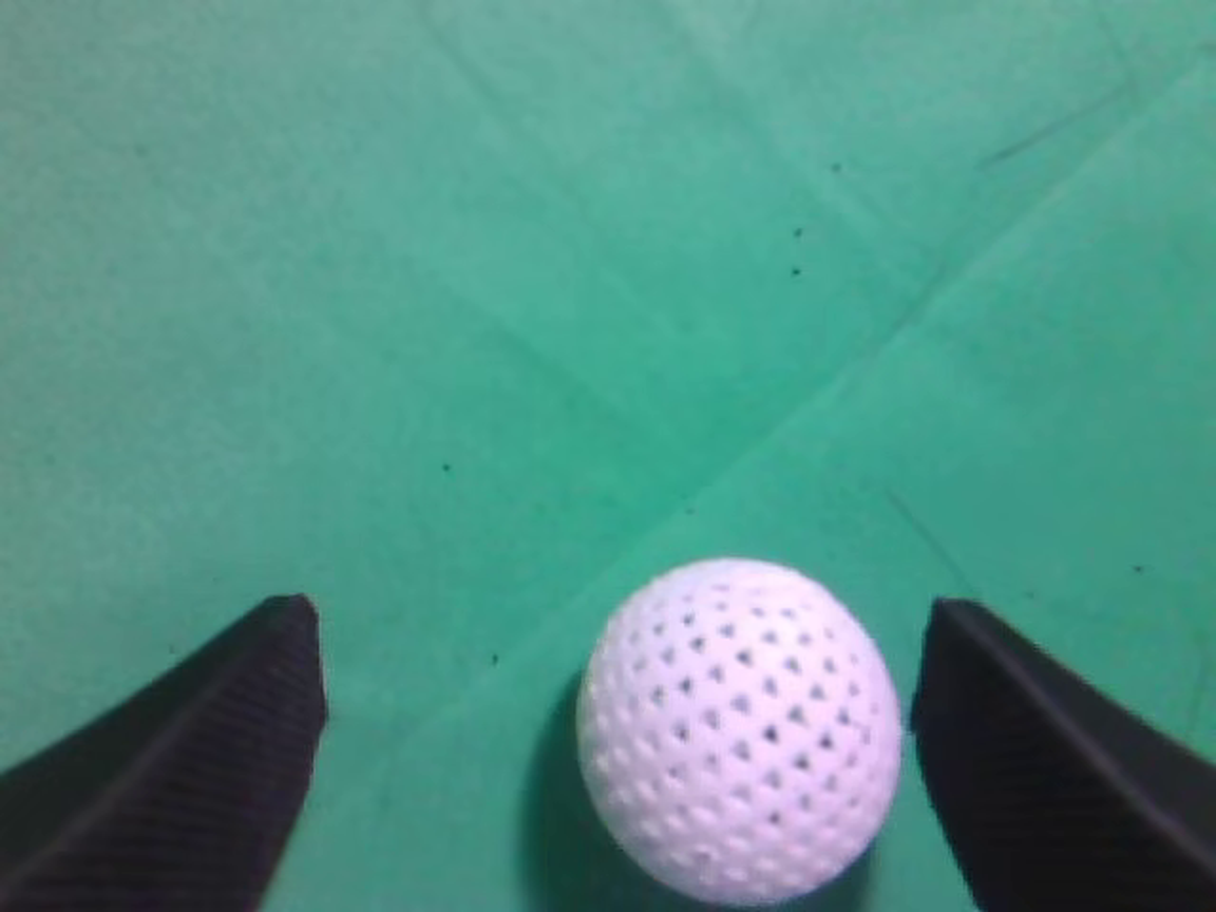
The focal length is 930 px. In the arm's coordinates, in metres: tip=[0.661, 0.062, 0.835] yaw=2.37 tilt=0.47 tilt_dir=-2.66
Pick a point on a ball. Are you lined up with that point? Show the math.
Ball: at (741, 732)
Spot straight below the gripper: (625, 671)
Error right in the image ≈ 0.009 m
Error up in the image ≈ -0.004 m
Image right, in the arm's axes = (cos(yaw), sin(yaw)) = (cos(2.37), sin(2.37)) = (-0.717, 0.697)
Image up, in the arm's axes = (-sin(yaw), cos(yaw)) = (-0.697, -0.717)
Move = error right × image right + error up × image up = 0.009 × (-0.717, 0.697) + (-0.004) × (-0.697, -0.717) = (-0.004, 0.009) m
New position = tip + move = (0.661, 0.062) + (-0.004, 0.009) = (0.657, 0.071) m
Distance to move = √((-0.004)² + 0.009²) = 0.010 m
Lined up (within 0.02 m)? 0.010 < 0.02, so yes
